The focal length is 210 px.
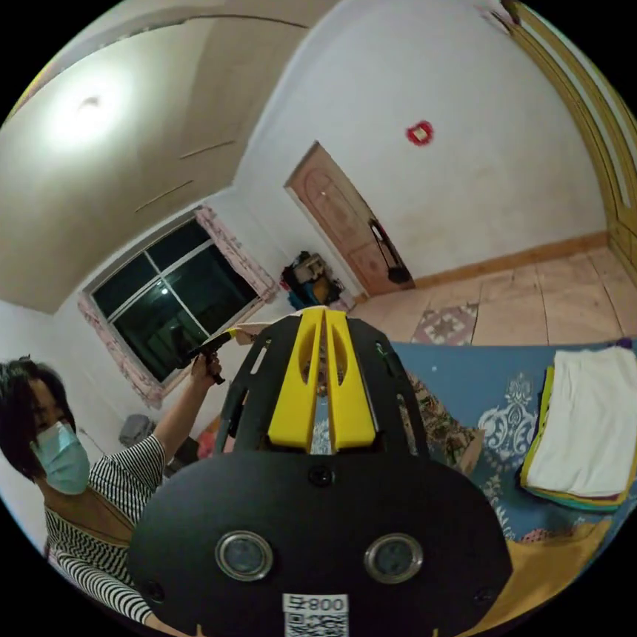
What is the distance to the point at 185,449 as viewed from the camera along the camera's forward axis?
9.007 feet

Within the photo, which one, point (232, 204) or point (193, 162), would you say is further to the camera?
point (232, 204)

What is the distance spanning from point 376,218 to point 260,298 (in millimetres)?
2814

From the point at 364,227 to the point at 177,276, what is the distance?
376.1 centimetres

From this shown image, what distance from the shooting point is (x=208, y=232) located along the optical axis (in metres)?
3.920

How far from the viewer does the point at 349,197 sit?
2.926 metres

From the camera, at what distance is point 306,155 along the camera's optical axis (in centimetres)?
282.6

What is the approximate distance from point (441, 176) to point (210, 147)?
3.716 m

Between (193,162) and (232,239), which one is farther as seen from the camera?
(232,239)

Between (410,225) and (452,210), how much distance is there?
63.9cm

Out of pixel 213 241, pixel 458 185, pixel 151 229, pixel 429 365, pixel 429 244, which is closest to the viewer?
pixel 429 365

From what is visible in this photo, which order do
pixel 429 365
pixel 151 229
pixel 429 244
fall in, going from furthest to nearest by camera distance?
pixel 151 229
pixel 429 244
pixel 429 365

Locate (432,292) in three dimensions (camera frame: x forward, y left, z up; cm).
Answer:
(269.7, -161.8, 37.6)

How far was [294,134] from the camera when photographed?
2613 mm

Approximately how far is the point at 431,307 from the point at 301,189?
2.983m

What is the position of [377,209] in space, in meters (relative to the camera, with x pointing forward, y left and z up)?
(2.718, -0.849, 1.586)

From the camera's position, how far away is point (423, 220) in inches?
93.95

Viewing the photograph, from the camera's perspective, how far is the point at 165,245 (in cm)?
360.0

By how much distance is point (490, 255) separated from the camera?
6.647 feet

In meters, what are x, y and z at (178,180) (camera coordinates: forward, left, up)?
(2.806, 2.581, 2.509)

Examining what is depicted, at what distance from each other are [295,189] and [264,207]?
1008 millimetres

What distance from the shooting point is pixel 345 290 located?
4.126 metres
